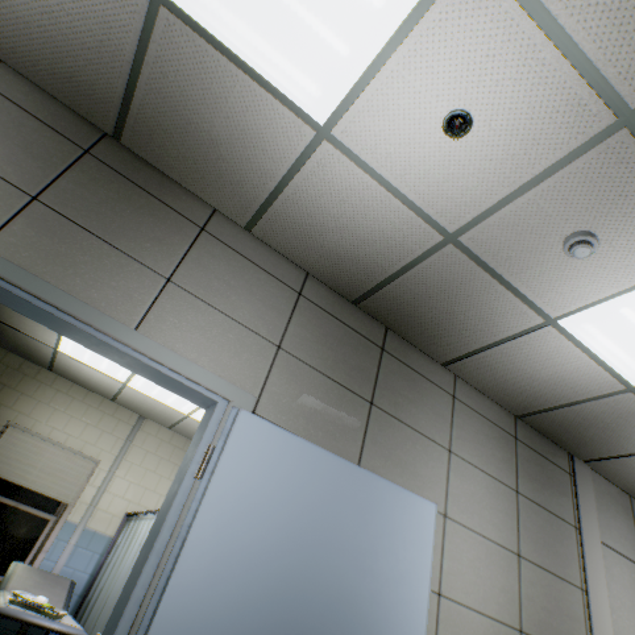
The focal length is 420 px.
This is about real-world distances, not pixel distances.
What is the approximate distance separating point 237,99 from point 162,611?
2.50 m

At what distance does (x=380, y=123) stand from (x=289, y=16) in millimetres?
643

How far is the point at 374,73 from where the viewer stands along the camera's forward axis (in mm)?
2022

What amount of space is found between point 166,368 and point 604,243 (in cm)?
254

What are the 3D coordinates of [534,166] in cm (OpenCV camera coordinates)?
(110, -77, 216)

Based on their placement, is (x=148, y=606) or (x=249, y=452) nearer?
(x=148, y=606)

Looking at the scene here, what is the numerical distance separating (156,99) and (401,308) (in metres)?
2.14

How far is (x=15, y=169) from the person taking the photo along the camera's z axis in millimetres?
2278

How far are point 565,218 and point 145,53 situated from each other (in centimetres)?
244

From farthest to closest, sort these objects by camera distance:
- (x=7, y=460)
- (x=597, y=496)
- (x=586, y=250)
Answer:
(x=7, y=460), (x=597, y=496), (x=586, y=250)

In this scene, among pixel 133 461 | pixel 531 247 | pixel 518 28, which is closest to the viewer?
pixel 518 28

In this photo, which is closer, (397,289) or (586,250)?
(586,250)

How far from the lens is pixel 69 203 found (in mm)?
2374

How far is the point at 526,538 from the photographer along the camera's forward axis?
3.42 metres

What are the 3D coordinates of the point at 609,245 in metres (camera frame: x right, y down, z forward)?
(1.64, -0.41, 2.39)

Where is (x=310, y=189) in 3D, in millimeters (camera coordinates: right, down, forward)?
(-48, -798, 2610)

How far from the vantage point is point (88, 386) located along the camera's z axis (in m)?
6.44

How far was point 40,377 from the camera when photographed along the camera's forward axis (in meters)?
6.28

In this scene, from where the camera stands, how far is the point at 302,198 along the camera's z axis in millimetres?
2679

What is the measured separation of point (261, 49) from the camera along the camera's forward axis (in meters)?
2.05

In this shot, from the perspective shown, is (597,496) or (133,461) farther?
(133,461)

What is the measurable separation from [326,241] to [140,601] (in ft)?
7.32

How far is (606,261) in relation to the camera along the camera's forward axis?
247 cm
